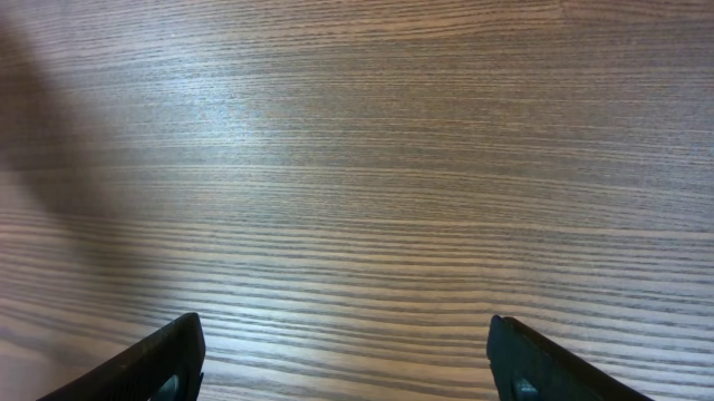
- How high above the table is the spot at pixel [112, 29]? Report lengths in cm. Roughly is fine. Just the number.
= 0
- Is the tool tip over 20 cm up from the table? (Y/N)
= N
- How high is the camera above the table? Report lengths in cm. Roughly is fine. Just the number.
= 25
